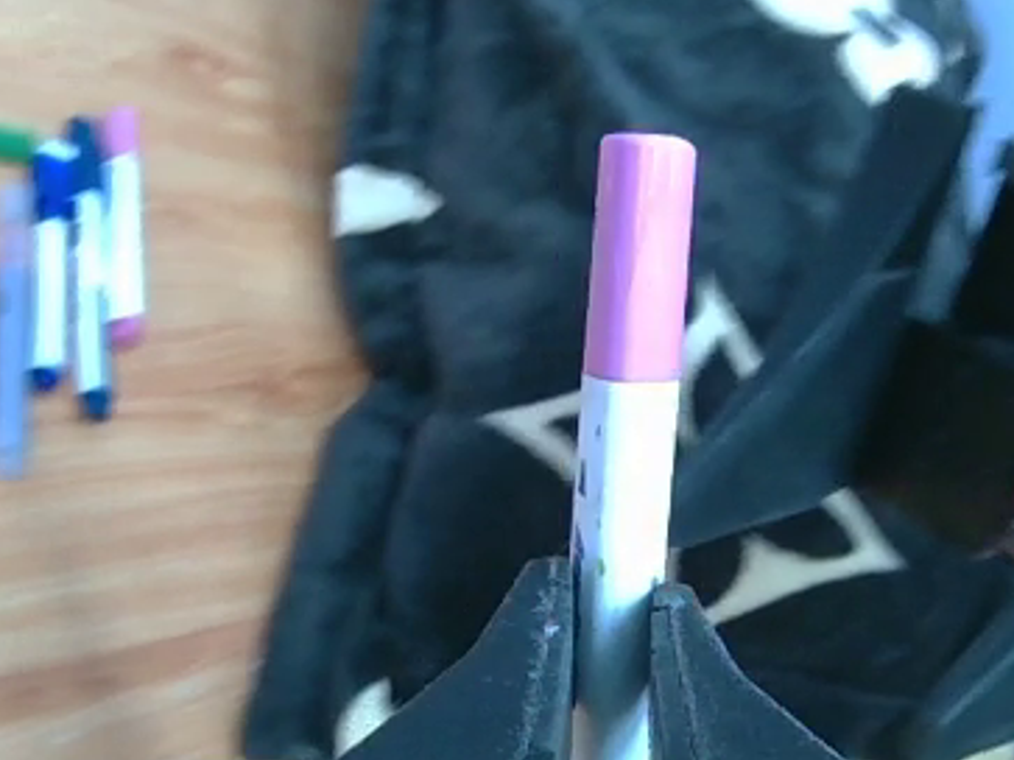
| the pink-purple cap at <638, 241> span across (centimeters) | 1.2 |
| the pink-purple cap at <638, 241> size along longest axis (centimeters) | 3.0 |
